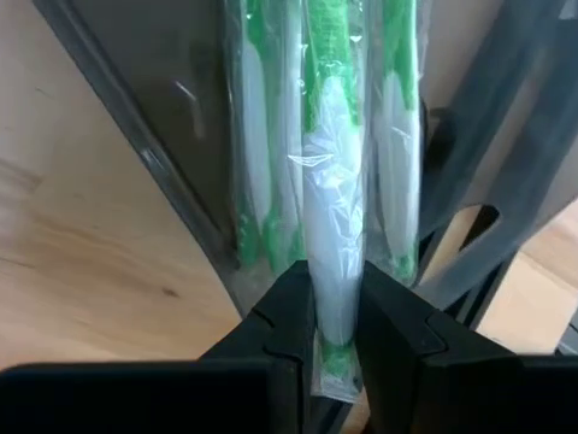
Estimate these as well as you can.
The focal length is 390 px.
The spot at [336, 358] is less than 20 cm from camera, true? True or false?
True
Distance between the spot at [0, 94] and the spot at [336, 358] please
Report lengths in cm. Tell me briefly.
14.2 cm or so.
The spot at [561, 270] — depth, in cm? Tell me briefly.
Roughly 26.0 cm.
Range to the spot at [338, 66], in cm? Tell me briefly.
Around 9.0 cm.
Camera distance of the spot at [0, 94], in cm? Answer in a sentence.
The depth is 13.8 cm.
